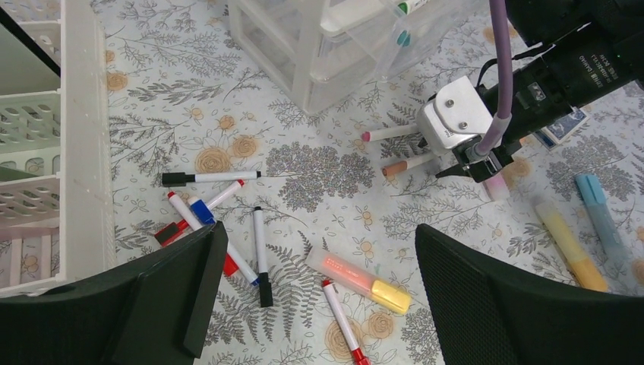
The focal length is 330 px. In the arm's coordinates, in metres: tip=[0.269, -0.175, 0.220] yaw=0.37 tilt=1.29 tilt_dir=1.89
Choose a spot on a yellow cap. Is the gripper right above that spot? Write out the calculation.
Yellow cap: pixel (389, 296)
Spot straight below the gripper: (284, 283)
Gap right in the picture ≈ 0.108 m
Gap up in the picture ≈ -0.013 m
Picture right, in the arm's axes = (cos(yaw), sin(yaw)) = (cos(0.37), sin(0.37)) = (0.932, 0.362)
Picture up, in the arm's axes = (-sin(yaw), cos(yaw)) = (-0.362, 0.932)
Move = gap right × picture right + gap up × picture up = 0.108 × (0.932, 0.362) + (-0.013) × (-0.362, 0.932) = (0.105, 0.027) m
Target = tip + move = (0.269, -0.175) + (0.105, 0.027) = (0.374, -0.148) m
Length of the move = √(0.105² + 0.027²) = 0.108 m
Lined up (within 0.02 m)? 0.108 ≥ 0.02, so no
